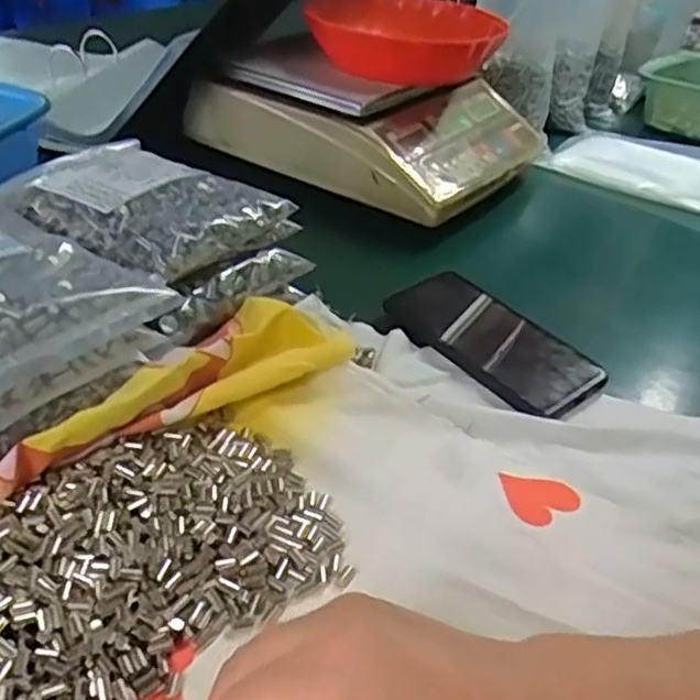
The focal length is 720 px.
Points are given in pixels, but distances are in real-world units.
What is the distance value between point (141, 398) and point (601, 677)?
0.267 metres

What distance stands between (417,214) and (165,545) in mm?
411

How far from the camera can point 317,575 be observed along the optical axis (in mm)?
359

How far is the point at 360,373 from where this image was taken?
0.475 m

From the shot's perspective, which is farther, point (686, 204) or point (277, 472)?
point (686, 204)

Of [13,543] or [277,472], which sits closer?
[13,543]

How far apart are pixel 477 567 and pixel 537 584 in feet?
0.103

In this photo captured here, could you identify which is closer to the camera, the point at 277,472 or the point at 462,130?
the point at 277,472

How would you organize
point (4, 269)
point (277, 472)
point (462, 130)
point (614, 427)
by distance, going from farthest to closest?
point (462, 130) > point (614, 427) > point (277, 472) > point (4, 269)

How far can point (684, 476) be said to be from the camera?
44.1 cm

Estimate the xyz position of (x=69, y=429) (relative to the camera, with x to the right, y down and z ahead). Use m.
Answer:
(-0.147, 0.042, 0.377)

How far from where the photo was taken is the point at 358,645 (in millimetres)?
213

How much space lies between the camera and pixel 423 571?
14.55 inches

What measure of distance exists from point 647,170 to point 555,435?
50.6 centimetres

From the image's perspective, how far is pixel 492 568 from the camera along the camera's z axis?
14.64 inches

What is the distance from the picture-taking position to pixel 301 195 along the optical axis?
74.8 cm

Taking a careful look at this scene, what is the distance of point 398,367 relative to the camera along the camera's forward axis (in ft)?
1.685

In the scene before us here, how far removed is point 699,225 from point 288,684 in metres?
0.727

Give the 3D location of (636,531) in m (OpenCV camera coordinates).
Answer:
(0.160, 0.101, 0.400)

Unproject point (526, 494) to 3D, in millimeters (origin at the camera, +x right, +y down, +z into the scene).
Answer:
(103, 85, 420)

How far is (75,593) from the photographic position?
1.091ft

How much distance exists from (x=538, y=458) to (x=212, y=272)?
0.246m

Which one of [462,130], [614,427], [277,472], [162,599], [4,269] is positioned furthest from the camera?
[462,130]
